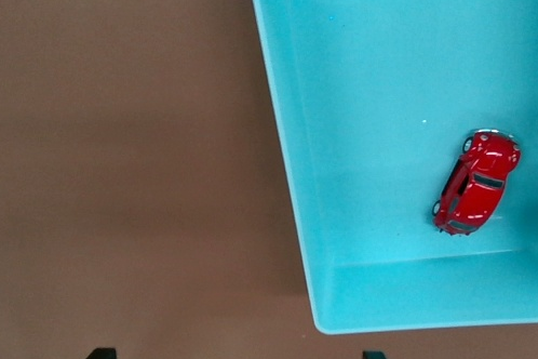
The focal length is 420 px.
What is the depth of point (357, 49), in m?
0.372
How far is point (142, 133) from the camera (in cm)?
43.8
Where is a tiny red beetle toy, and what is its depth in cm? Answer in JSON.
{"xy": [476, 182], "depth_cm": 37.9}
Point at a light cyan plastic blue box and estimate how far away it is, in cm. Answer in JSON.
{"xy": [291, 143], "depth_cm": 33.6}
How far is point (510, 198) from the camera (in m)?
0.415
